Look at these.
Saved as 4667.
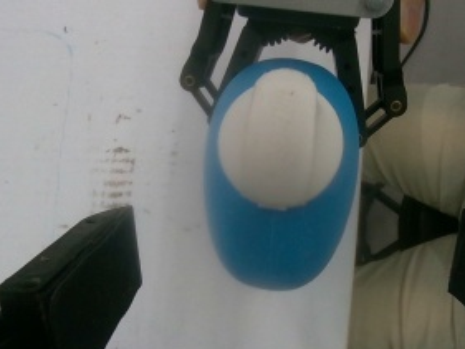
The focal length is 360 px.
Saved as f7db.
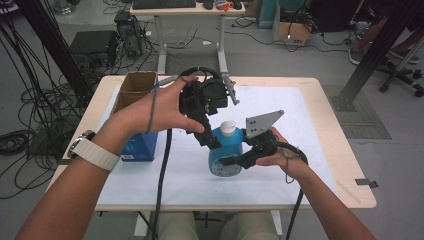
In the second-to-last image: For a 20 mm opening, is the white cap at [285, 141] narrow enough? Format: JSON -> {"answer": false}
